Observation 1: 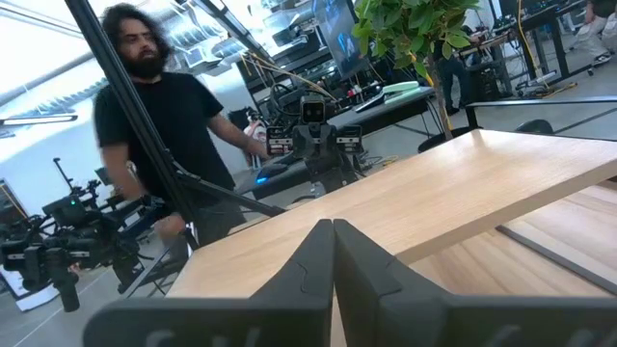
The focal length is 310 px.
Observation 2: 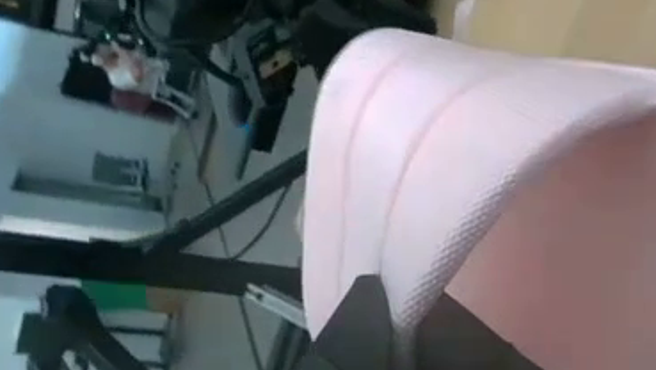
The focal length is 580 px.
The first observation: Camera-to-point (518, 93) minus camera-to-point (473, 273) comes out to 3.76 m.
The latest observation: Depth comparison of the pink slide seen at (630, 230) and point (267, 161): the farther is point (267, 161).
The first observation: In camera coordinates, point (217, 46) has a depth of 4.41 m.
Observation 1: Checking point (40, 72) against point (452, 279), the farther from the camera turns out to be point (40, 72).
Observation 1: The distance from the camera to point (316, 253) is 0.08 m.
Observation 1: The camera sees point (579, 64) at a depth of 3.81 m.
